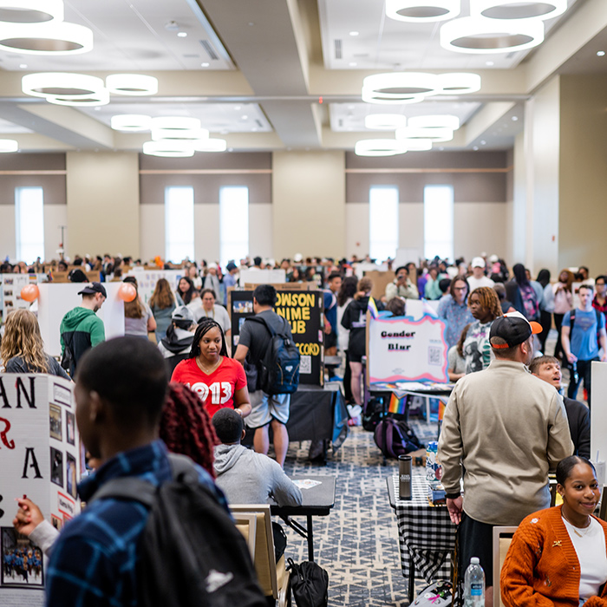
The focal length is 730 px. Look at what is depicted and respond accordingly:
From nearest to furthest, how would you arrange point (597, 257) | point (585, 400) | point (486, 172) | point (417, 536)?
point (417, 536) → point (585, 400) → point (597, 257) → point (486, 172)

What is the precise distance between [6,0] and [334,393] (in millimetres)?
5285

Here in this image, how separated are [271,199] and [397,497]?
918 inches

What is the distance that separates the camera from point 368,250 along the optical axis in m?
26.6

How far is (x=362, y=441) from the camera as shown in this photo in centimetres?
779

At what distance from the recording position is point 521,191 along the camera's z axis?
21.3 metres

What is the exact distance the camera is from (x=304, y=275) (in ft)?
47.3

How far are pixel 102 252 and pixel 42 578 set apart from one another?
2534 cm

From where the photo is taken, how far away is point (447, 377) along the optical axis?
273 inches

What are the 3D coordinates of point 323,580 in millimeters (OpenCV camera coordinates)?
(96, 1359, 3604)

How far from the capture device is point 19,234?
90.5 ft

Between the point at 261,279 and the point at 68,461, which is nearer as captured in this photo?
the point at 68,461

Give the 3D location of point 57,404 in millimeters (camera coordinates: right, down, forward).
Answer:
(-743, 305, 2221)

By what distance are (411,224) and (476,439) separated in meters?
23.8

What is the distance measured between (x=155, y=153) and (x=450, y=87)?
1016cm

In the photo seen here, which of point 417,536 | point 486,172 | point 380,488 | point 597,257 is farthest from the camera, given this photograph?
point 486,172

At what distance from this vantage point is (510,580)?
8.87ft

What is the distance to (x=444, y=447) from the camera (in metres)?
3.26

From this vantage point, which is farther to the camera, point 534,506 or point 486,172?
point 486,172

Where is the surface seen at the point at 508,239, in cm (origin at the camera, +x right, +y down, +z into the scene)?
(721, -224, 2584)

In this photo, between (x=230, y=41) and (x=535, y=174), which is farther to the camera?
(x=535, y=174)

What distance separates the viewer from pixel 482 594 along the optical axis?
303 centimetres

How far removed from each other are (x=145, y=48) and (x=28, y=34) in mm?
5508
